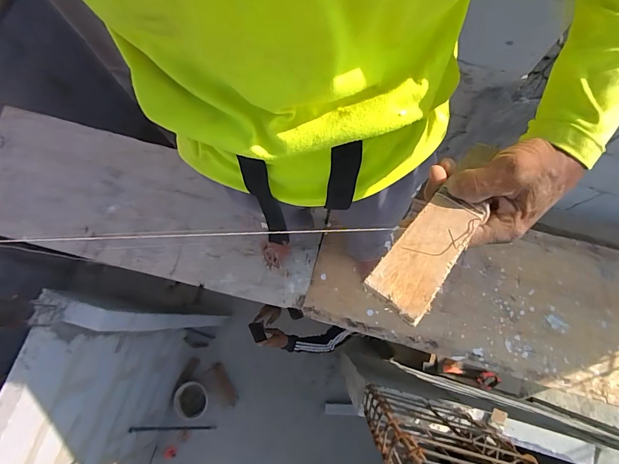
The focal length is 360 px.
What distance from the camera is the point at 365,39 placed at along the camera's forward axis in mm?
253

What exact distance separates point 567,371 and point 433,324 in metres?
0.441

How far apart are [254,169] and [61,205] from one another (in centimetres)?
120.6

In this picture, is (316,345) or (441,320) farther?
(316,345)

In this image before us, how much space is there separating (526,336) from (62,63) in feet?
8.313

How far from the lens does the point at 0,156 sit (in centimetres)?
134.9

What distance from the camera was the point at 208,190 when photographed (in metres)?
1.310

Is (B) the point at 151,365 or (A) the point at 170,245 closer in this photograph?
(A) the point at 170,245

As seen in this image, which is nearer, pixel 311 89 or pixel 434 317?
pixel 311 89

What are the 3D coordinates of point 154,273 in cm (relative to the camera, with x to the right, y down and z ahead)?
(-49.3, 13.2, 120.8)

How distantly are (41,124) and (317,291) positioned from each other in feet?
3.809

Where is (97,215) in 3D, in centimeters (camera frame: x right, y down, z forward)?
(-71.6, -5.7, 129.4)

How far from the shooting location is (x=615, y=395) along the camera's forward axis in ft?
3.535

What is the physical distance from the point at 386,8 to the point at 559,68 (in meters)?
0.166

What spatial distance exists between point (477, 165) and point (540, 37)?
1.964 feet

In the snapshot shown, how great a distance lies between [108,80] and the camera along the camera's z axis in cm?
220.8

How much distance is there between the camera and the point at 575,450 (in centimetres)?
117.4

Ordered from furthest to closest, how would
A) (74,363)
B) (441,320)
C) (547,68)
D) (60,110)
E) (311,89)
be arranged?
(60,110)
(74,363)
(441,320)
(547,68)
(311,89)

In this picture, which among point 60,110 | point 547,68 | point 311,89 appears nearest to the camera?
point 311,89

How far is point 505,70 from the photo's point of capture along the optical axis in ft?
2.711

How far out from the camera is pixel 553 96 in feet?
0.927

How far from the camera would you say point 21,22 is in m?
1.869

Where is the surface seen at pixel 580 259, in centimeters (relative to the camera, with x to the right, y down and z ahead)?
(93.8, 9.4, 120.0)
